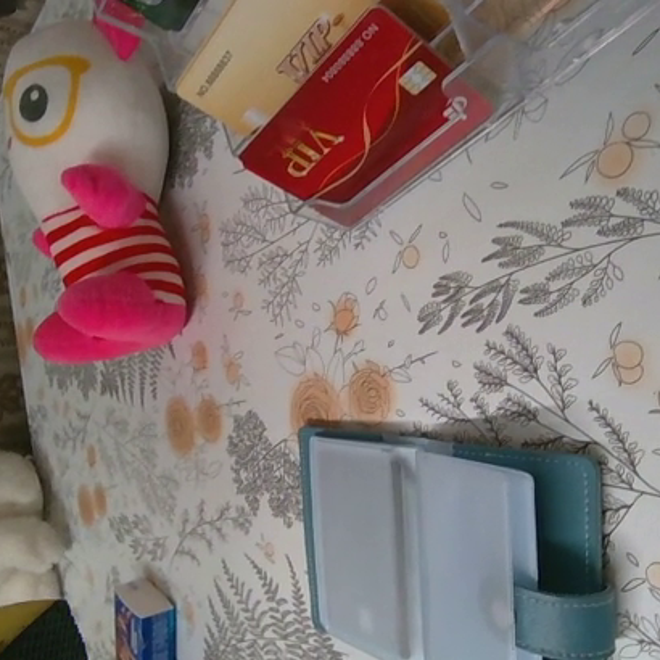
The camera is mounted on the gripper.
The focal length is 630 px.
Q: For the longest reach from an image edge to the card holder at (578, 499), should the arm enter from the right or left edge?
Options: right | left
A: left
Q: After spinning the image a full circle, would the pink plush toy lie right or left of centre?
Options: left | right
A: left
